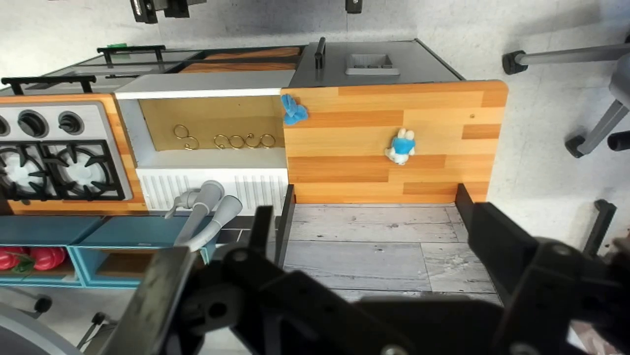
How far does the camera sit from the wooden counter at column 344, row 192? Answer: 75.2 cm
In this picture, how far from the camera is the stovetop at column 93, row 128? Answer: 74.9 cm
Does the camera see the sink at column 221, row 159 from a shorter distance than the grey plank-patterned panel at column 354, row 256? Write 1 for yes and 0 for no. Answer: 0
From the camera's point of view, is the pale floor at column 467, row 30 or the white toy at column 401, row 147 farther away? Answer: The pale floor
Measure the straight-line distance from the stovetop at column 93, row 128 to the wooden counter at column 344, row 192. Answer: 53.6 cm
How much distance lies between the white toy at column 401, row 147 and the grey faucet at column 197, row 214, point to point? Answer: 41.4 cm
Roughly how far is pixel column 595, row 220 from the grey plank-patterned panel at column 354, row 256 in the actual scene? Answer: 121.9 cm
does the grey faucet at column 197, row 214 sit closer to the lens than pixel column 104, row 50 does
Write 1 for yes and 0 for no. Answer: 1
